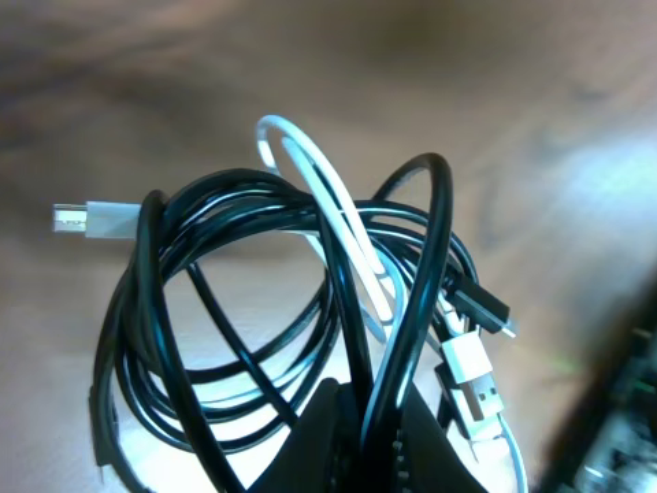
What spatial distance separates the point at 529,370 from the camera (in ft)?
1.084

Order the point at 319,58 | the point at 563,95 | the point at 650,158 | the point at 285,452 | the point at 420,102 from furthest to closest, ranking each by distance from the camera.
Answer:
the point at 650,158, the point at 563,95, the point at 420,102, the point at 319,58, the point at 285,452

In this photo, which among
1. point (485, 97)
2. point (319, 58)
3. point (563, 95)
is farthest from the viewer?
point (563, 95)

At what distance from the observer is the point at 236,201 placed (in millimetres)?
142

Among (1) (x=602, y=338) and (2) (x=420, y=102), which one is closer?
(2) (x=420, y=102)

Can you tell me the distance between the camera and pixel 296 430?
7.0cm

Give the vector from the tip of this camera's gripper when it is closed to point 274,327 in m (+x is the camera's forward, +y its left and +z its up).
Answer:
(0.163, 0.038, -0.013)

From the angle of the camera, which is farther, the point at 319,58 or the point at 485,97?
the point at 485,97

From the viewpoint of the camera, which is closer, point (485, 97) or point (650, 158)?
point (485, 97)

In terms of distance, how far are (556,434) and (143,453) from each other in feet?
0.979

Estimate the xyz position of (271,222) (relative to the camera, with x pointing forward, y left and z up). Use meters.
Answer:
(0.143, 0.018, 0.008)

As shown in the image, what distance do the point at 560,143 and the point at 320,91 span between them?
0.214 metres

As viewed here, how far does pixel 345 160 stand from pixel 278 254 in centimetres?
7.3

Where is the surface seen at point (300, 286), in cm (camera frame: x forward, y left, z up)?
(26.5, 1.6, -2.4)

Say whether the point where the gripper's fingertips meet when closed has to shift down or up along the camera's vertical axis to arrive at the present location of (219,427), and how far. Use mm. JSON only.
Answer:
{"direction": "down", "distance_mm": 64}

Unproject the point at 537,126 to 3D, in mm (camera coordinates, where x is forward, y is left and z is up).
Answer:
(345, -169, 97)

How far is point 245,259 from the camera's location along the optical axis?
25.4 centimetres

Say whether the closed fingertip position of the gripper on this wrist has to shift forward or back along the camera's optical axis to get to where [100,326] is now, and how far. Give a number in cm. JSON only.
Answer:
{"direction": "forward", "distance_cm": 13.1}

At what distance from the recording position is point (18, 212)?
0.710 ft

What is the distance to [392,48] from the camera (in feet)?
0.972

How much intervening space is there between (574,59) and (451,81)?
143 mm

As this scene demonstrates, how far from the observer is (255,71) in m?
0.261

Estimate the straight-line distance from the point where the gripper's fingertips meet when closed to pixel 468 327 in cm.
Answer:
6.5

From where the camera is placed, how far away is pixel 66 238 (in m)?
0.223

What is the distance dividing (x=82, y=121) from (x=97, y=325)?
10.0 cm

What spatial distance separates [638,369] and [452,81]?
28.3cm

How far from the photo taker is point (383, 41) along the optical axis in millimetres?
294
